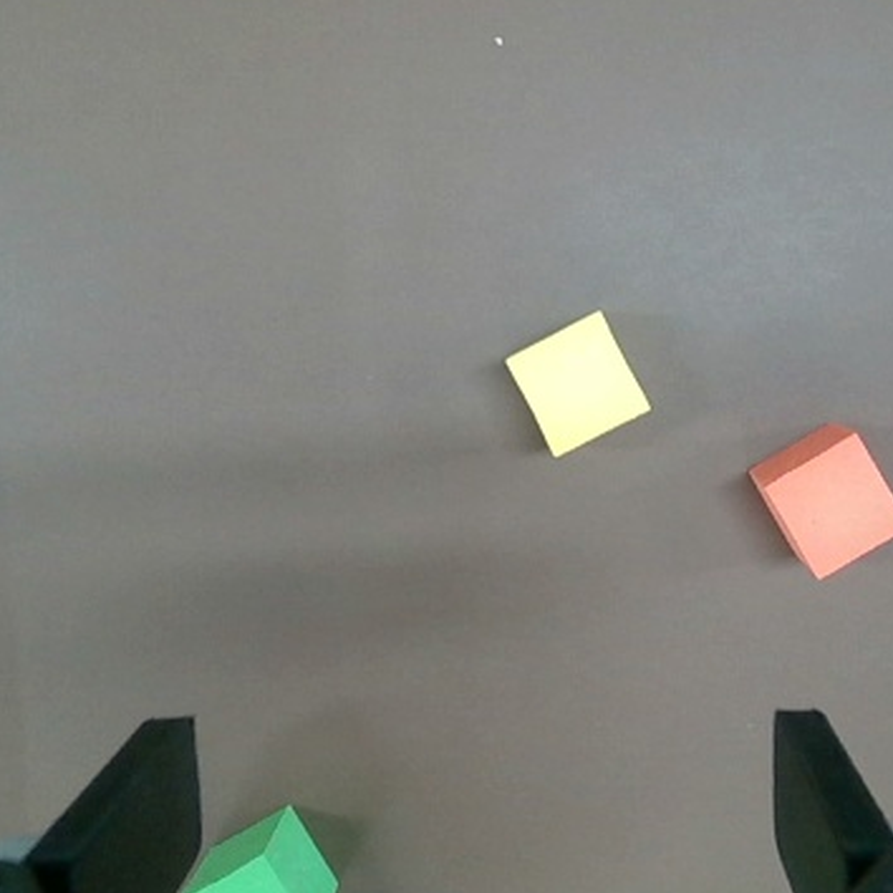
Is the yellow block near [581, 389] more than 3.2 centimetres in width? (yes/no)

yes

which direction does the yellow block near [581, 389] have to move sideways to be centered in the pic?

left

